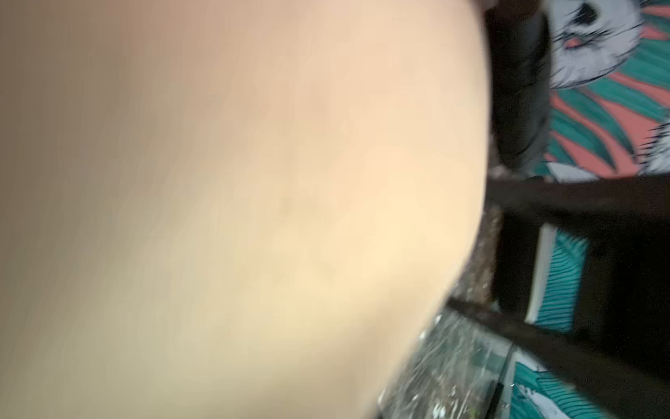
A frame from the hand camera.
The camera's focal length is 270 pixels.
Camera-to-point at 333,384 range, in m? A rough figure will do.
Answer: 0.08 m
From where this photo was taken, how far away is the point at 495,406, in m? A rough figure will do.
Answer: 0.42 m
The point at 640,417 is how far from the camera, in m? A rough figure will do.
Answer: 0.09 m
